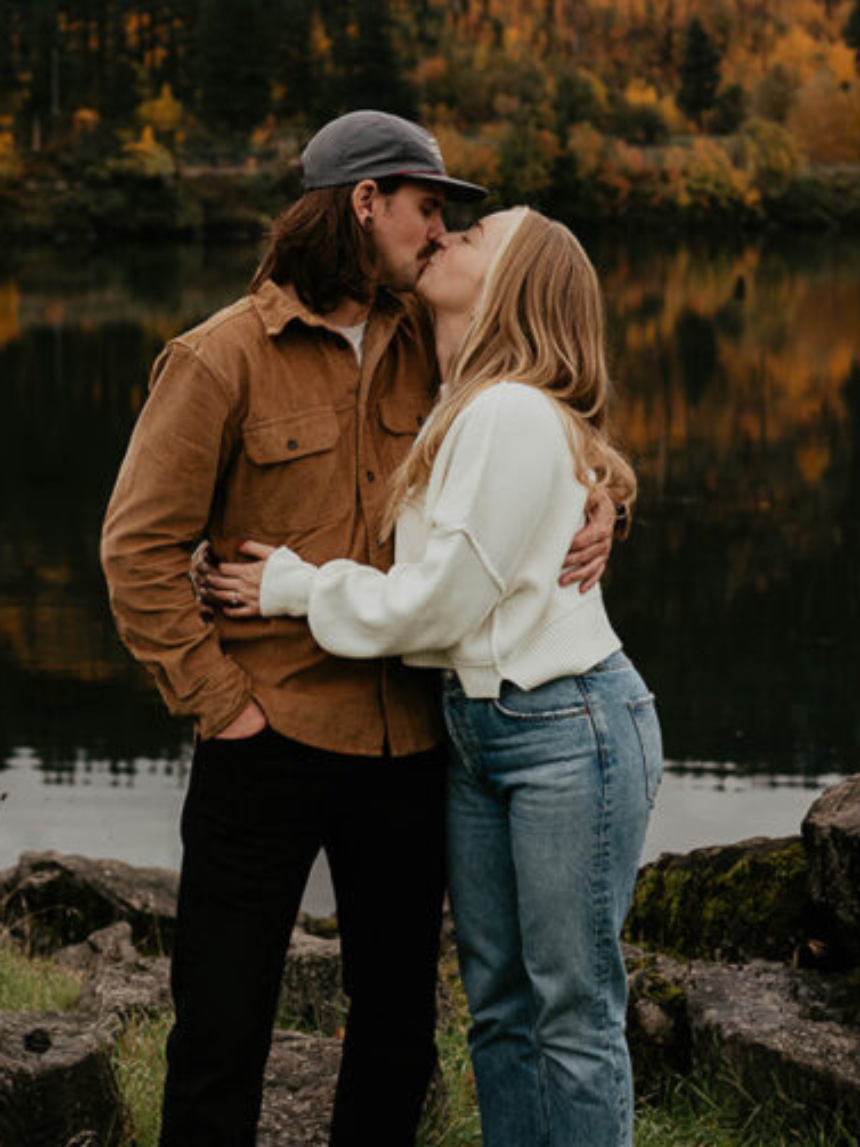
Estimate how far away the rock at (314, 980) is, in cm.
690.6
